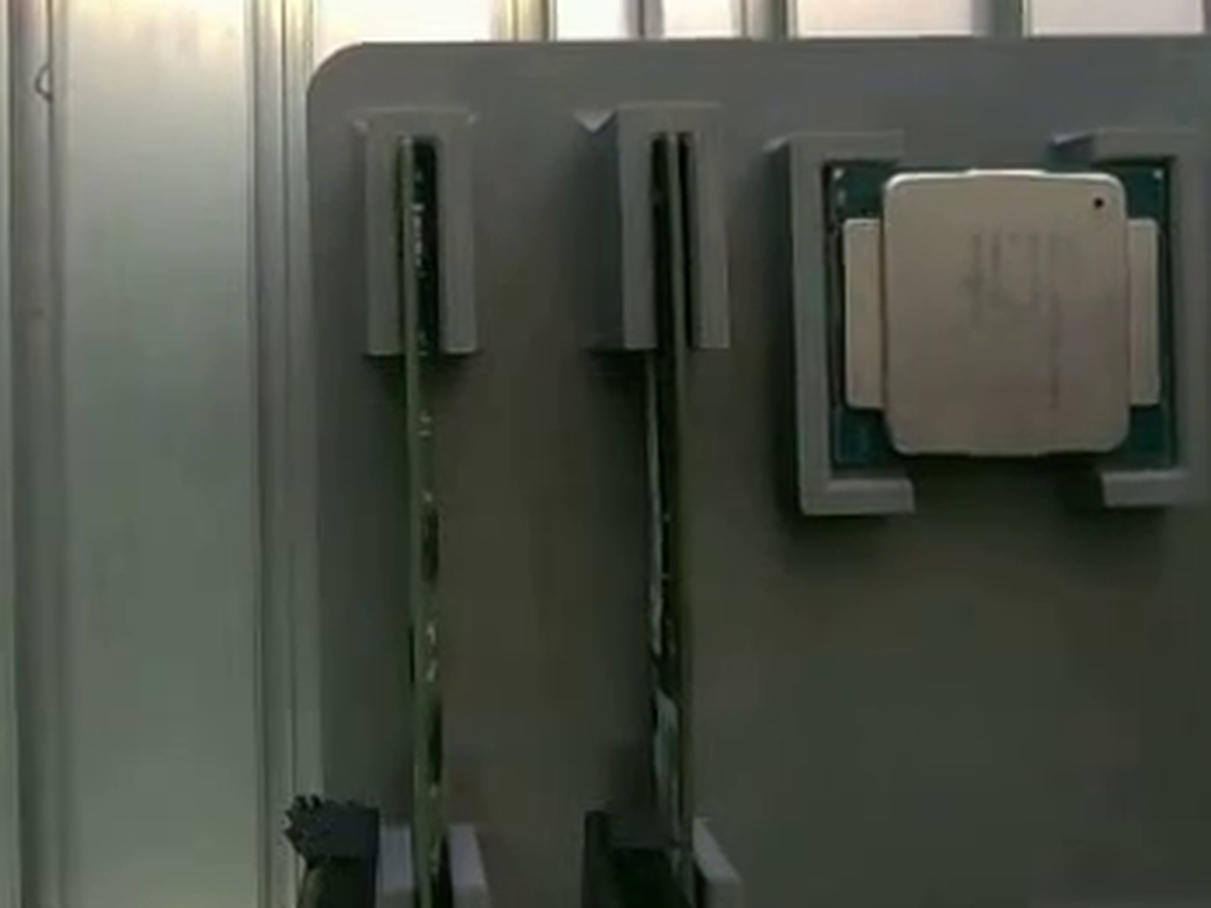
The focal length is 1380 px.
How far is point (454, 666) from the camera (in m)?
0.215
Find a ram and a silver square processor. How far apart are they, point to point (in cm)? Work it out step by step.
Ram: at (426, 527), depth ≈ 20.1 cm
Silver square processor: at (1003, 307), depth ≈ 20.6 cm
Offset across the image ≈ 9.3 cm
Depth offset = 20.6 − 20.1 = 0.5 cm
Distance = √(offset across the image² + depth offset²) = √(9.3² + 0.5²) = 9.3 cm
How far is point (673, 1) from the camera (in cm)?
22.6
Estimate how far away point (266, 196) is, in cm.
22.4
